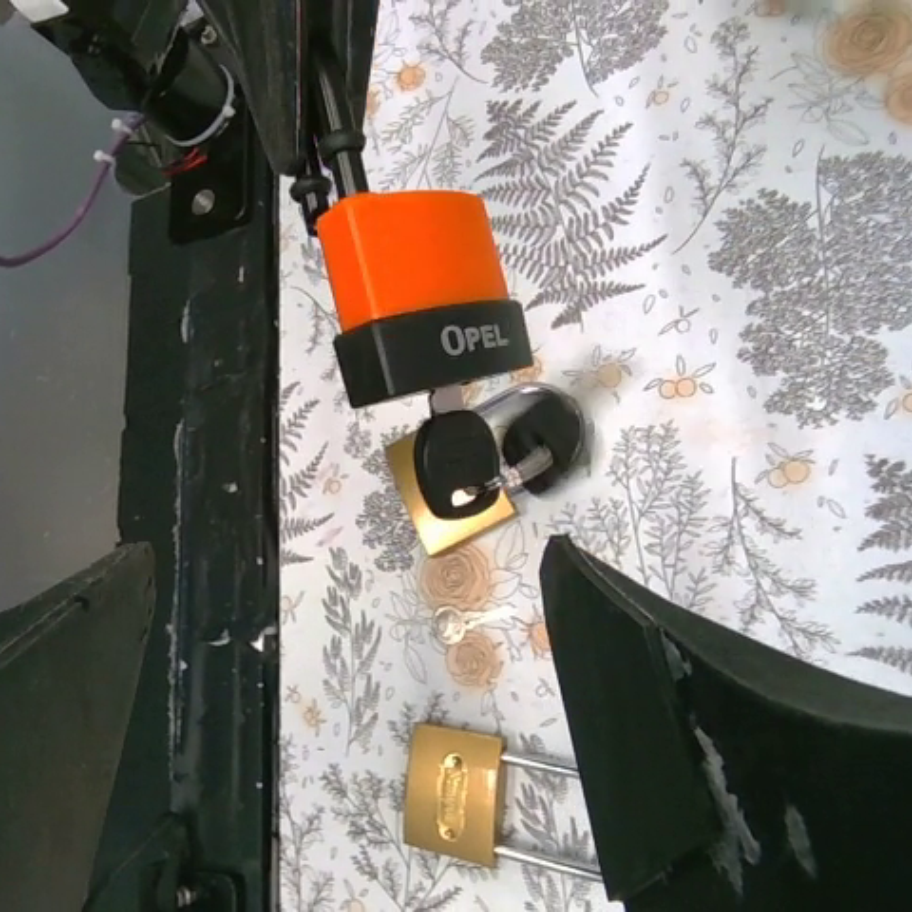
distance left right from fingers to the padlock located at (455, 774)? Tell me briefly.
Looks like 4.8 centimeters right.
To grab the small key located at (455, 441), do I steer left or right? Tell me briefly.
Right for the small key located at (455, 441).
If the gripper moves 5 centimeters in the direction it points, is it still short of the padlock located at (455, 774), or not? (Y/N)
N
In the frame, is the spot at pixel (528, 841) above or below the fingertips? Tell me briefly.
The spot at pixel (528, 841) appears below the fingertips in the frame.
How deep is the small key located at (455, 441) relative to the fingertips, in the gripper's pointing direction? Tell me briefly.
The small key located at (455, 441): 2.3 centimeters.
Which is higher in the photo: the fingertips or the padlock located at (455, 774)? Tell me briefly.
In the photo, the fingertips appear higher than the padlock located at (455, 774).
